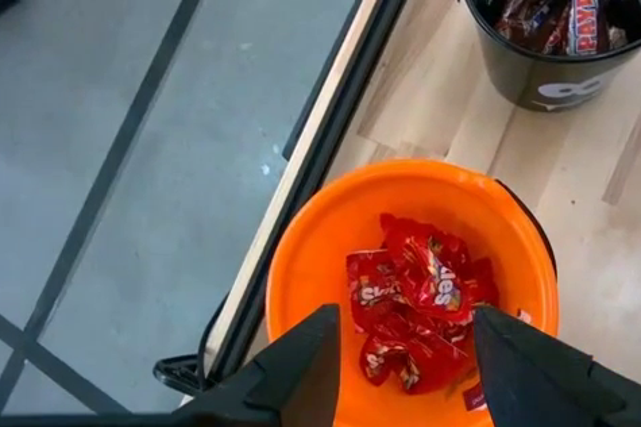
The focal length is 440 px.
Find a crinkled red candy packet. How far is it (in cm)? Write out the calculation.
Position in the image: (417, 283)
Edges: (382, 382), (441, 231)
Span in the image = sqrt((441 - 382)**2 + (382 - 231)**2) = 162 px
Actual span ~ 11.6 cm
Distance = focal length * actual span / span in the image = 440 * 11.6 / 162 = 31.5 cm
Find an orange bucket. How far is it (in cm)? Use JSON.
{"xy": [397, 423], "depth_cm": 26.1}
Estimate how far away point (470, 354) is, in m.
0.324
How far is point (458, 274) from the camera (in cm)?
32.7
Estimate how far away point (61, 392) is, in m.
1.452
